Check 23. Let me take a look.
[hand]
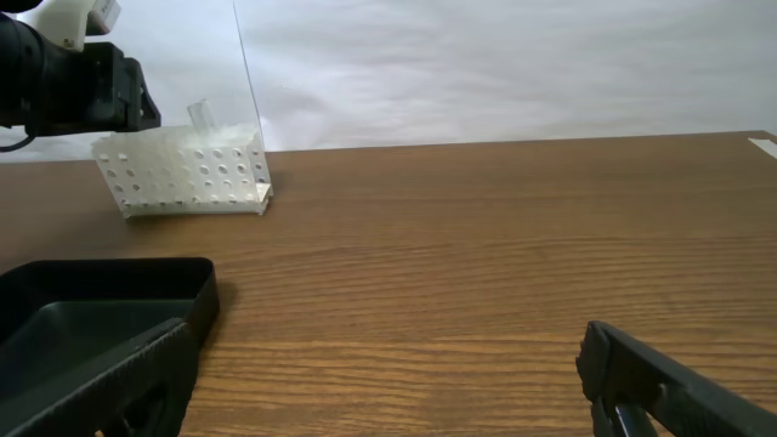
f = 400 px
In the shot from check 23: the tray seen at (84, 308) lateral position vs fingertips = left 27.4 centimeters
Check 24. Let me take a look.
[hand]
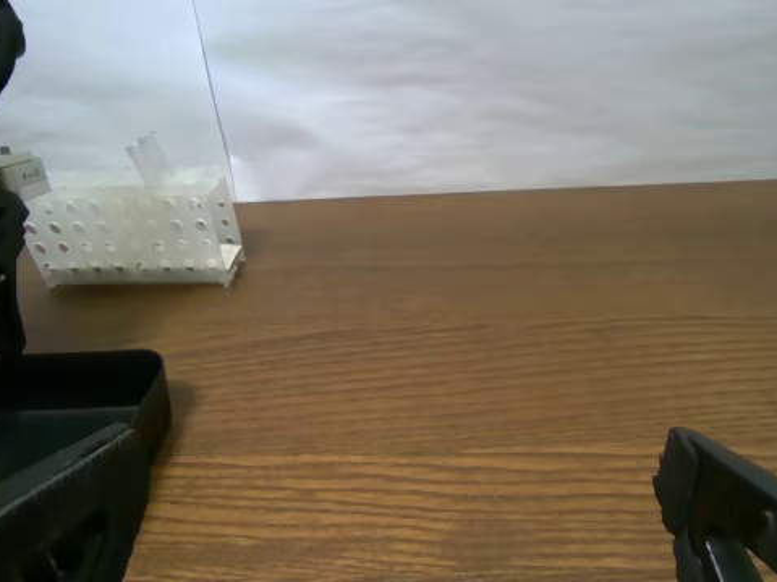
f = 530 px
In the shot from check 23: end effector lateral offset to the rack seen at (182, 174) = left 24.2 centimeters
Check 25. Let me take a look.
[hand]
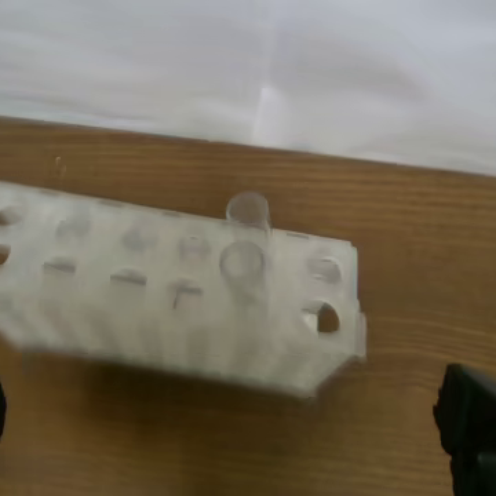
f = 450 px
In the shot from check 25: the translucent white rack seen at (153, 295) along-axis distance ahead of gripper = 9.4 centimeters
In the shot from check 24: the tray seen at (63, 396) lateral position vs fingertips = left 22.8 centimeters
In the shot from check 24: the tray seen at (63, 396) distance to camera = 35.0 centimeters
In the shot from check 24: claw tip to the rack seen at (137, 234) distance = 43.2 centimeters
